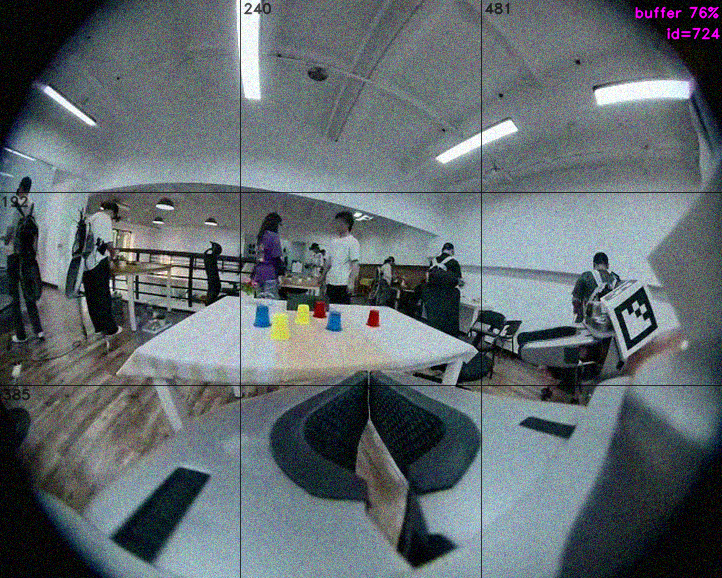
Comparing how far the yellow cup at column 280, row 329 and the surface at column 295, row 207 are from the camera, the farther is the surface at column 295, row 207.
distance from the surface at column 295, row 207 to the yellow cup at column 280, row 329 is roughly 549 cm
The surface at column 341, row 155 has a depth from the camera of 246 cm.
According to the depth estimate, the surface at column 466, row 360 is 67 cm from the camera.
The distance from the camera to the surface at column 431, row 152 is 228 cm.
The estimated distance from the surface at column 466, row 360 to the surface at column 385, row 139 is 331 cm.
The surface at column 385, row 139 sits 232 cm from the camera.
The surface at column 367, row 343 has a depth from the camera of 60 cm.
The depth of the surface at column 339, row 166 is 249 cm.
